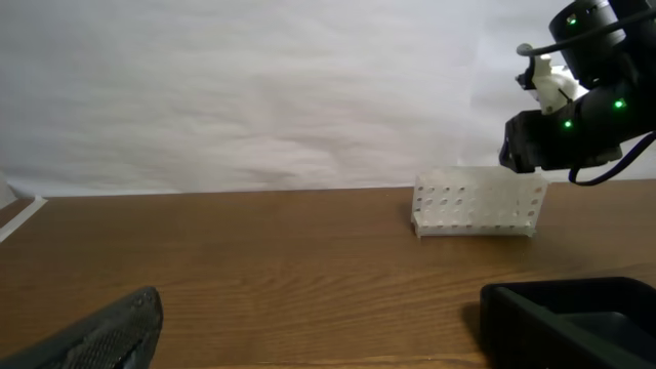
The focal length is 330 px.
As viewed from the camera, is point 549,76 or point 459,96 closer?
point 549,76

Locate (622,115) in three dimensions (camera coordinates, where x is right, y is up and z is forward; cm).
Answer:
(25.9, 6.0, 28.2)

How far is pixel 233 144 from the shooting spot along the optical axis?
0.625 metres

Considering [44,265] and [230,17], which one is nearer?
[44,265]

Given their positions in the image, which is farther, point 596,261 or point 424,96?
point 424,96

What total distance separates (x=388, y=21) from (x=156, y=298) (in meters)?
0.565

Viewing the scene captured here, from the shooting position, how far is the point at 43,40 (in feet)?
1.772

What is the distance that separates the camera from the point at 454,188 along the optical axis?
1.551 feet

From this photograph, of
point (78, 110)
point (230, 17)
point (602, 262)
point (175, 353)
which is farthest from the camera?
point (78, 110)

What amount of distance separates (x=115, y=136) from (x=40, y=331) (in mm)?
364

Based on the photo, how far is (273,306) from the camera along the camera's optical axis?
384mm

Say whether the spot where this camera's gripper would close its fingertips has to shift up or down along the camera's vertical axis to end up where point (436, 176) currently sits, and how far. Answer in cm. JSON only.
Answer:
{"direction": "up", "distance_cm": 4.8}

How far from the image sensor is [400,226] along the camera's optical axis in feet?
1.772

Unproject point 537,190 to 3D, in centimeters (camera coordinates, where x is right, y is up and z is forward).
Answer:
(31.2, -0.7, 47.4)

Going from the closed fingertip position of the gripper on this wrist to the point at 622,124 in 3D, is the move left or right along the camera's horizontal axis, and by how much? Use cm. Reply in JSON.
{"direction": "right", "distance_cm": 26.3}

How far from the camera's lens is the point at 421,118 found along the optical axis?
61.6 centimetres

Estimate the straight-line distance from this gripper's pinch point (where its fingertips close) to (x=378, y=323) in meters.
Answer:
0.293

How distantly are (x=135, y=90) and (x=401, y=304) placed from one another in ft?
1.803

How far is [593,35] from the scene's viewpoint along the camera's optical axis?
28.0cm

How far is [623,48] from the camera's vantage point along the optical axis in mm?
274

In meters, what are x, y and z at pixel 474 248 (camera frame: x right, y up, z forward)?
(0.223, -0.092, 0.480)

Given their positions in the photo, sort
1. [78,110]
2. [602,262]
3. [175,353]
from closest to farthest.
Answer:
1. [175,353]
2. [602,262]
3. [78,110]

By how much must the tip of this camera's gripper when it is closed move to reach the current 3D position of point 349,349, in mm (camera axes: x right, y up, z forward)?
(28, -128, 235)

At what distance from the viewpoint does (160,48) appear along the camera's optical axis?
0.548 meters

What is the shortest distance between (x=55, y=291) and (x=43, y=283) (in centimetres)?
3.2

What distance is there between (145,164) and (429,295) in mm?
555

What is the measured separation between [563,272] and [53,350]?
0.524m
